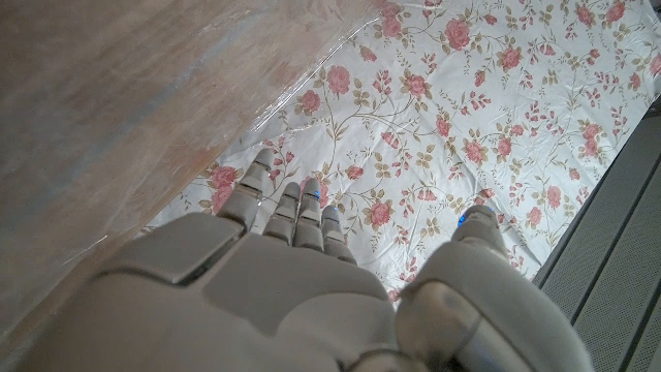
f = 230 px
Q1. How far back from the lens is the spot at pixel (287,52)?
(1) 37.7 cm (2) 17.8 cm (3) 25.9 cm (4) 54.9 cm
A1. 1

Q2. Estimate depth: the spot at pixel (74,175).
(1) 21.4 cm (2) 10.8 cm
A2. 1

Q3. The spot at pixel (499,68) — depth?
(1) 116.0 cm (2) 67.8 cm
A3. 2

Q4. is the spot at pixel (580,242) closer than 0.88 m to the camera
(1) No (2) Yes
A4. 1

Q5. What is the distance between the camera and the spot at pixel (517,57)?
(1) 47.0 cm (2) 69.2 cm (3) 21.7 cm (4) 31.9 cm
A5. 2

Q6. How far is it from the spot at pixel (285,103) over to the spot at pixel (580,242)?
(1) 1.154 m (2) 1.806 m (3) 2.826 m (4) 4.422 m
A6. 2

